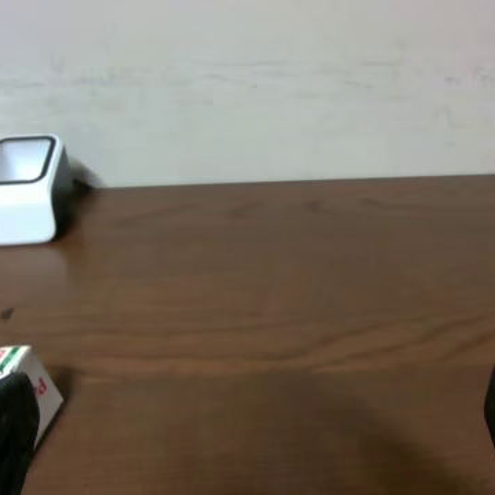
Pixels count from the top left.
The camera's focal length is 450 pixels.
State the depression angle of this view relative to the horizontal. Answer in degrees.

about 31°

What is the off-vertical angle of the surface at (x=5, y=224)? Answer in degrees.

about 0°

